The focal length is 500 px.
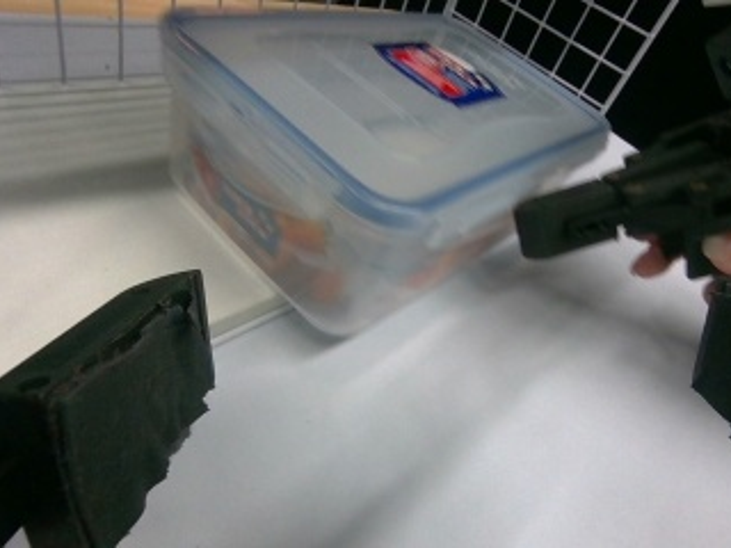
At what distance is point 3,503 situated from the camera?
2.28 inches

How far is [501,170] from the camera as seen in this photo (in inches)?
7.21

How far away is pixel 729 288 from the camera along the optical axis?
0.247 ft

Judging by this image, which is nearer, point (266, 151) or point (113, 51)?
point (266, 151)

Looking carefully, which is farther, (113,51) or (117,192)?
(113,51)

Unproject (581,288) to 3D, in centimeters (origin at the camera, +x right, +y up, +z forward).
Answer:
(12.8, -0.9, 28.4)

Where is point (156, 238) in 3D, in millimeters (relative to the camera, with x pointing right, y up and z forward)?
(-80, 14, 197)

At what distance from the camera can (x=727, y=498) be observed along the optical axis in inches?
8.08

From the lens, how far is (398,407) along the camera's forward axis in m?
0.192

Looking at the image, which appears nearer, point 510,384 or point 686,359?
point 510,384

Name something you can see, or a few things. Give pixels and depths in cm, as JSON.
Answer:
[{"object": "box", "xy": [380, 147], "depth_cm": 16.6}]

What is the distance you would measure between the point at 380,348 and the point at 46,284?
0.394 feet

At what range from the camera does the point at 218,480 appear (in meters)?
0.155

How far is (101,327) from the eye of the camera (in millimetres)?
70

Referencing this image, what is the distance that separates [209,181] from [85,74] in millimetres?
117

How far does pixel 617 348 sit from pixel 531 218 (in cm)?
10.7

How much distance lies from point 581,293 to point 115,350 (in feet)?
0.878

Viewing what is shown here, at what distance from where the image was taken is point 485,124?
0.670 feet
